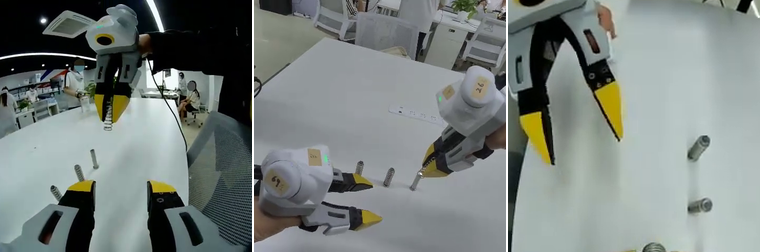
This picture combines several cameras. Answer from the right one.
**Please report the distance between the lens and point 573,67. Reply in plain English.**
Roughly 0.368 m from the viewpoint.

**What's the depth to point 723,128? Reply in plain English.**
About 0.318 m.

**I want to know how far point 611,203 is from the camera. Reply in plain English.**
Depth: 0.268 m.

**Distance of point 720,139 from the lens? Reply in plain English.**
It's about 0.310 m away.

